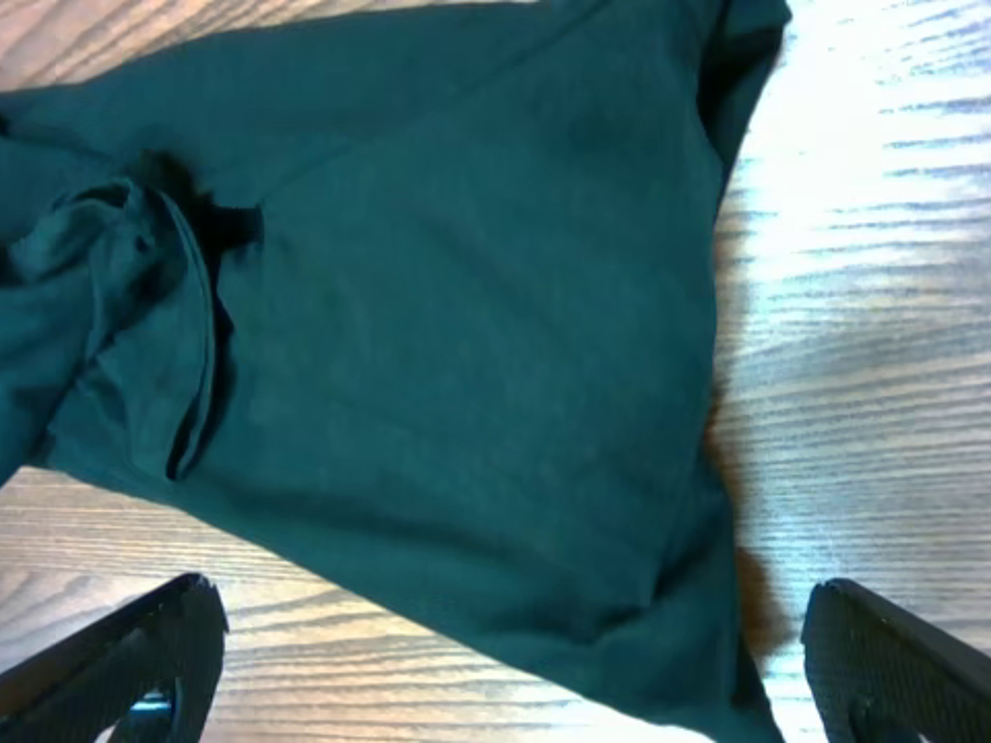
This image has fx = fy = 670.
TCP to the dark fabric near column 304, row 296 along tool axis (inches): 7.4
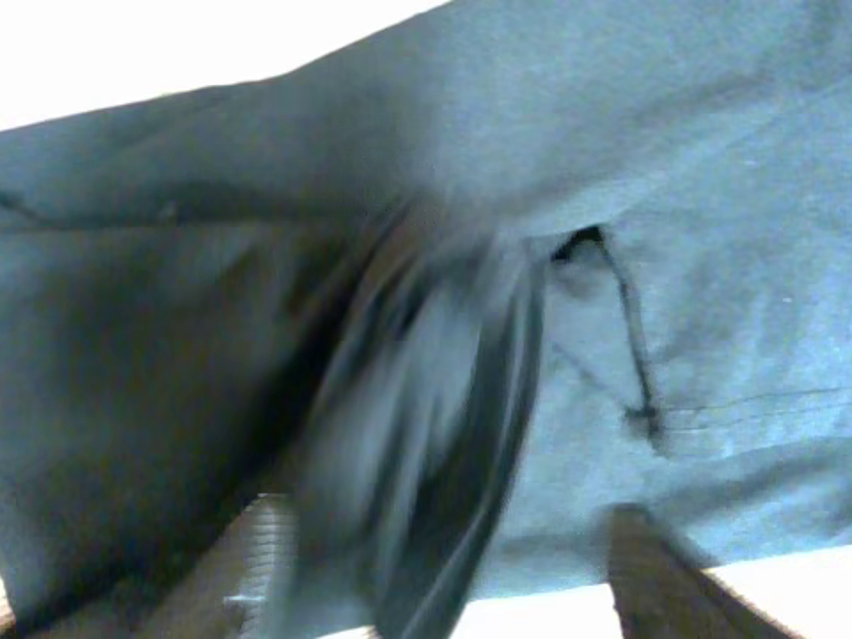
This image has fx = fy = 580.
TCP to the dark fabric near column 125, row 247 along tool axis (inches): 3.6
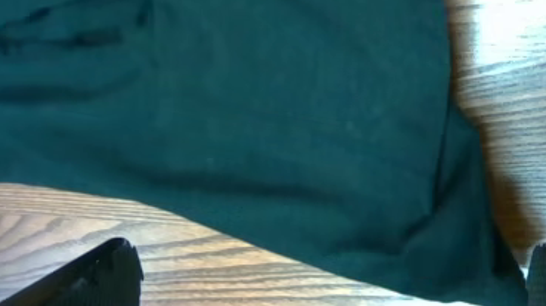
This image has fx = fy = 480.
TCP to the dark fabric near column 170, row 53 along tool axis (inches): 8.2
